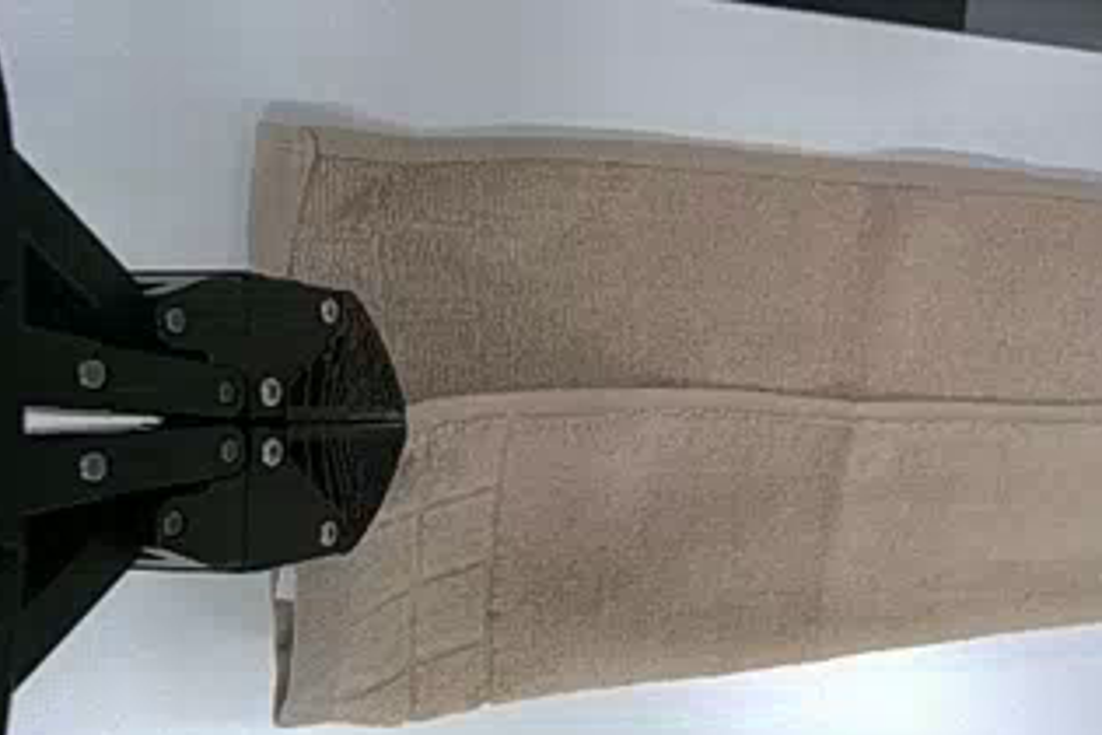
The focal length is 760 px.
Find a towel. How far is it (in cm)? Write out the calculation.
Position in the image: (694, 526)
Edges: (820, 159), (820, 656)
Size in the image = 656 - 159 = 497 px
Physical size ~ 21.5 cm
Distance from the camera = focal length * physical size / size in the image = 760 * 21.5 / 497 = 32.9 cm
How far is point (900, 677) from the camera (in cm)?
36.8
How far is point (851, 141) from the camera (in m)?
0.294
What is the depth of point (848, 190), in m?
0.295
